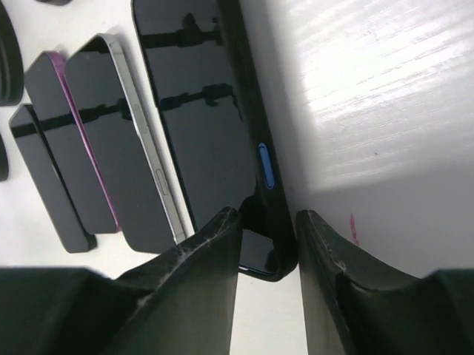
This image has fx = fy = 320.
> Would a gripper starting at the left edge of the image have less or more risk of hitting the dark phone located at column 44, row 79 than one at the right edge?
More
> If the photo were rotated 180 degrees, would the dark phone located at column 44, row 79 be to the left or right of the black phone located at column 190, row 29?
Right
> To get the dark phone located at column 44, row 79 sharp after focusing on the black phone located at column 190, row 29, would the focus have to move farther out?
Yes
